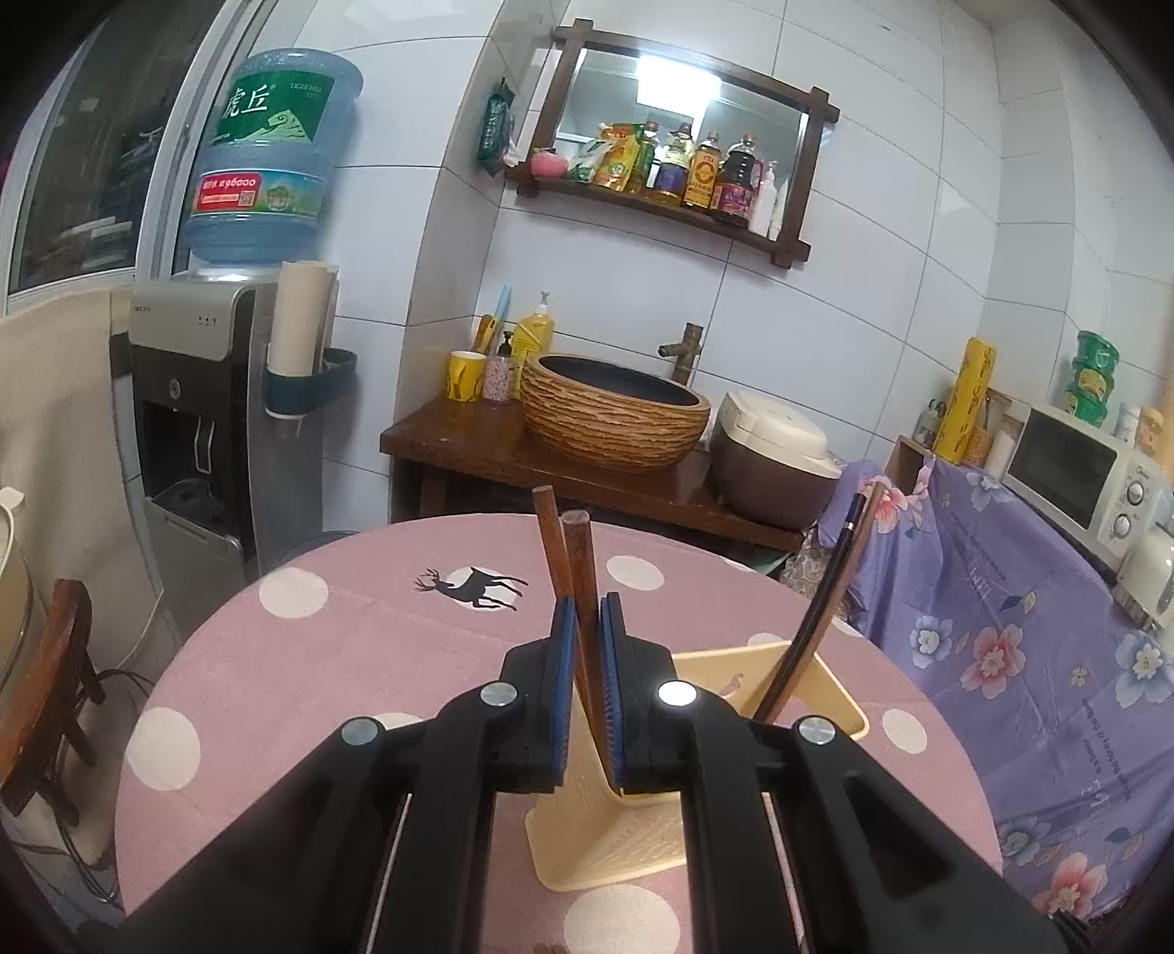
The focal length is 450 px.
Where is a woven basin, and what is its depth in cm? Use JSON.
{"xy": [617, 412], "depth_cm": 73.3}
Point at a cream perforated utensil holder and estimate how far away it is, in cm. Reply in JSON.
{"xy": [770, 657], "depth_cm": 21.9}
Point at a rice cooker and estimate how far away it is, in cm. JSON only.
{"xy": [777, 455], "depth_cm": 68.9}
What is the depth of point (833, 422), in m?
1.150
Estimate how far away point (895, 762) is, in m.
0.310
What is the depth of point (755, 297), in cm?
102.9
